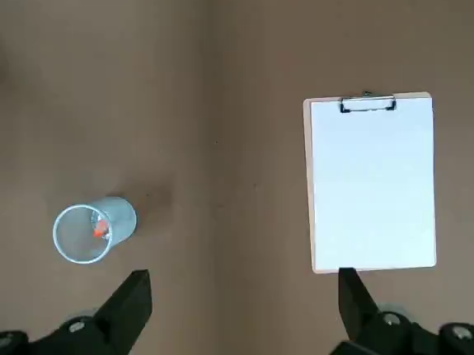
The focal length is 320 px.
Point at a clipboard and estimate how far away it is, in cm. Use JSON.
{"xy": [371, 184], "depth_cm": 56.5}
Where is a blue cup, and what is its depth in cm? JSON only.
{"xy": [89, 230], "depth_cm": 53.3}
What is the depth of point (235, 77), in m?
0.560
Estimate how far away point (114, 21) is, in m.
0.557
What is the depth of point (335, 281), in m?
0.572
